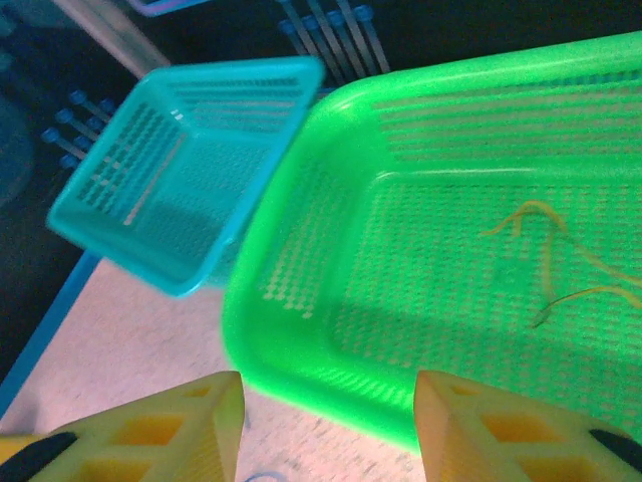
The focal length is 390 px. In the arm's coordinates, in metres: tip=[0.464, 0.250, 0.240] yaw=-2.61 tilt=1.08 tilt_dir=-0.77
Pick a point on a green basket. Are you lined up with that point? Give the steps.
Green basket: pixel (368, 280)
Going straight down, the gripper lands at: (478, 453)
Error right in the image ≈ -0.068 m
Error up in the image ≈ 0.143 m
Image right, in the arm's axes = (cos(yaw), sin(yaw)) = (cos(-2.61), sin(-2.61)) = (-0.862, -0.507)
Image up, in the arm's axes = (-sin(yaw), cos(yaw)) = (0.507, -0.862)
Move = error right × image right + error up × image up = -0.068 × (-0.862, -0.507) + 0.143 × (0.507, -0.862) = (0.131, -0.089) m
Target = tip + move = (0.464, 0.250) + (0.131, -0.089) = (0.595, 0.161) m
Distance to move = √(0.131² + (-0.089)²) = 0.158 m
Lined up (within 0.02 m)? 0.158 ≥ 0.02, so no
